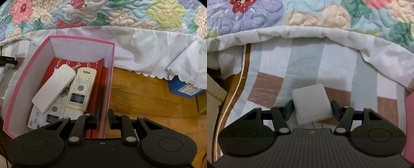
The face-down white remote at pixel 54,88 sits twenty-three centimetres from the camera.
The camera's distance to the white bed skirt at pixel 142,54 comes out to twenty-eight centimetres.
The floral quilt at pixel 116,15 sits nineteen centimetres from the camera.
Seen from the camera, the TCL remote at pixel 81,90 lies at a depth of twenty-four centimetres.
The red card at pixel 99,82 sits twenty-seven centimetres from the camera.
Along the optical axis, the blue carton at pixel 185,89 is offset behind the pink box at pixel 81,38 by six centimetres.
The spot at pixel 111,14 lies at roughly nineteen centimetres from the camera.
